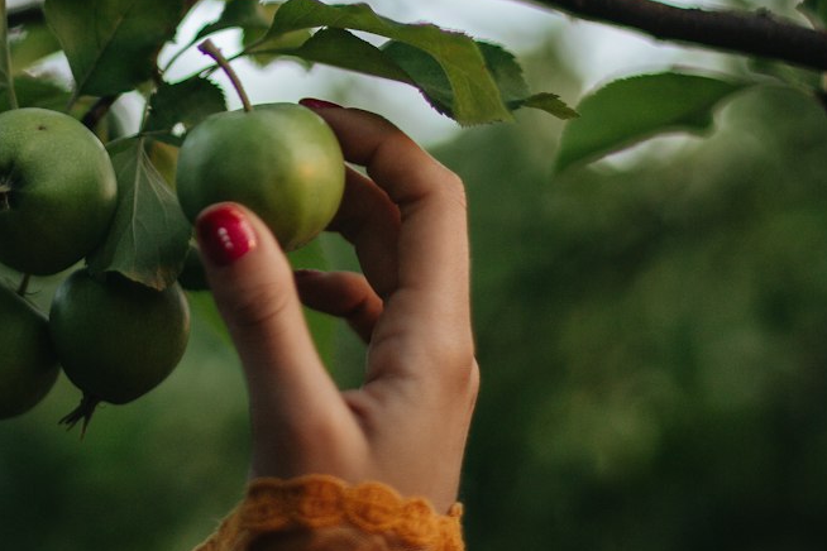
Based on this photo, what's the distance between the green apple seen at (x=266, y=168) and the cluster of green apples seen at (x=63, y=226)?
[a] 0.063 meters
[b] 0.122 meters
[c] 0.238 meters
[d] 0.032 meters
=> [a] 0.063 meters
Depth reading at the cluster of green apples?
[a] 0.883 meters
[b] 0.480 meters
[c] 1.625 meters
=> [b] 0.480 meters
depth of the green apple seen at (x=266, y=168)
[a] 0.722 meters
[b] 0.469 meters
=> [b] 0.469 meters
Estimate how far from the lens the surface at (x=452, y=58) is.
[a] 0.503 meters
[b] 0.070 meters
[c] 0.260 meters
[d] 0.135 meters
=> [a] 0.503 meters
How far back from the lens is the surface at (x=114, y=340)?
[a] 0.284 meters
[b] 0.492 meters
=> [b] 0.492 meters
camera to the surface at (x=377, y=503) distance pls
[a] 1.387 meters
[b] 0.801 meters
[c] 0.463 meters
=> [c] 0.463 meters
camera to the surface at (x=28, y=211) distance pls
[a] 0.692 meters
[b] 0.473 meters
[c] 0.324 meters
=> [b] 0.473 meters
